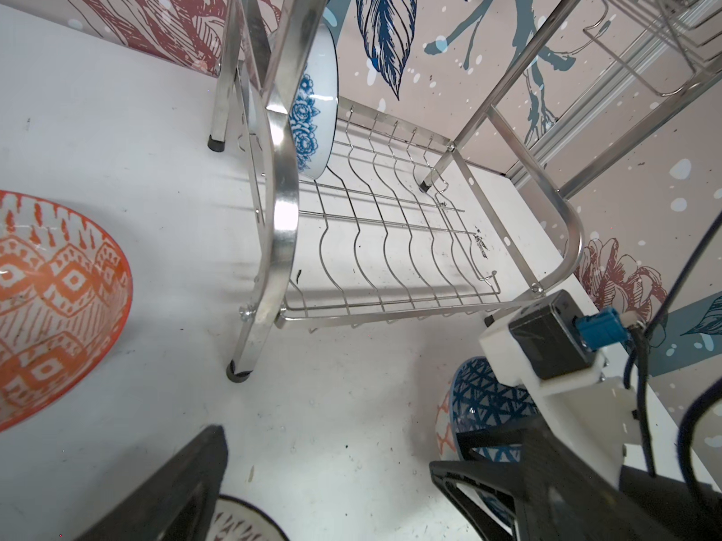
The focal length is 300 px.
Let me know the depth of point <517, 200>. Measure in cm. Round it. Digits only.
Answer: 70
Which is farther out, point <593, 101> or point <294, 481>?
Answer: point <593, 101>
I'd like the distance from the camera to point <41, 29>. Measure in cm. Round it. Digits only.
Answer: 30
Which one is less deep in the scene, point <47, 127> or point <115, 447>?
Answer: point <115, 447>
